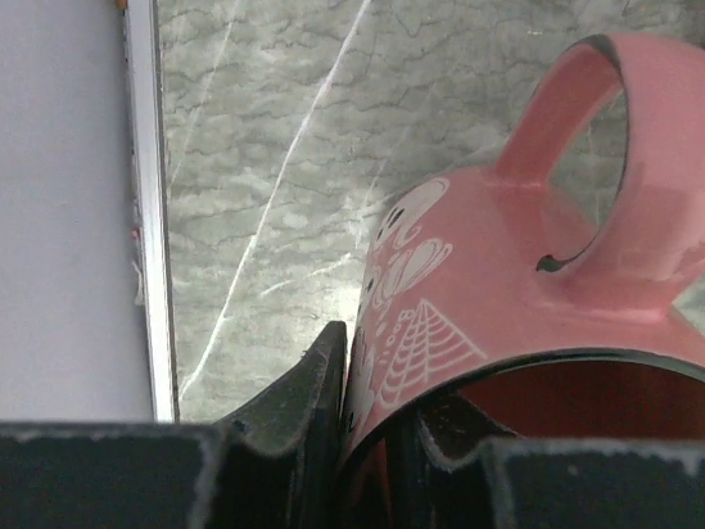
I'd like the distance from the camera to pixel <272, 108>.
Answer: About 19.4 centimetres from the camera.
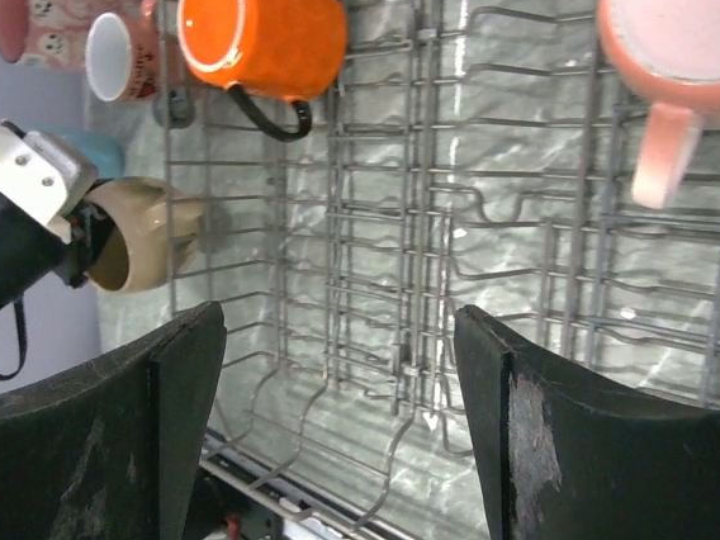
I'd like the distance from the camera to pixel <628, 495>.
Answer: About 6.0 centimetres from the camera.
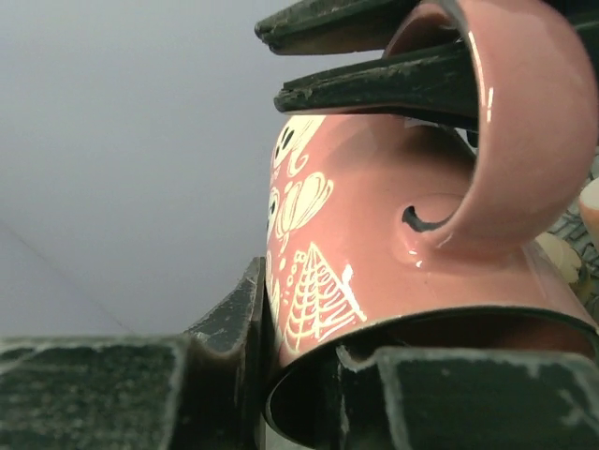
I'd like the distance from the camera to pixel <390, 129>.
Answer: About 10.9 centimetres from the camera.
